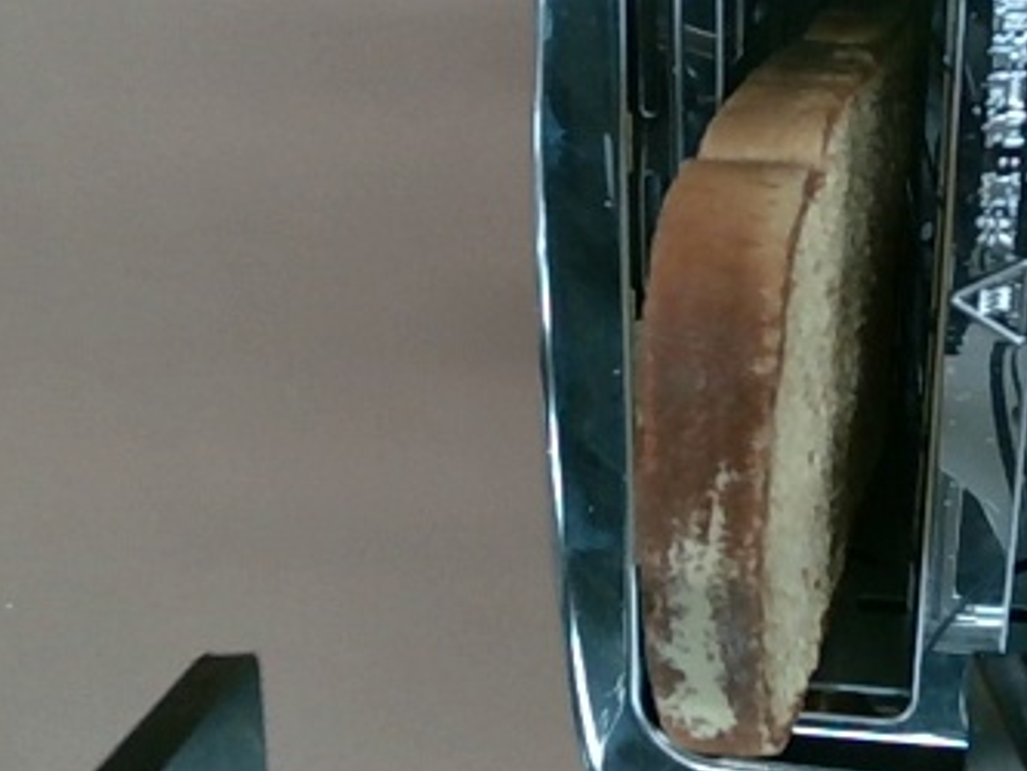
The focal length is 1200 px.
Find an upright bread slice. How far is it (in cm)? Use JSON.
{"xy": [763, 433], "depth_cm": 15.4}
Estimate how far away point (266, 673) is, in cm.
47.5
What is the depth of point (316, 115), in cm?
39.6
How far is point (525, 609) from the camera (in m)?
0.448
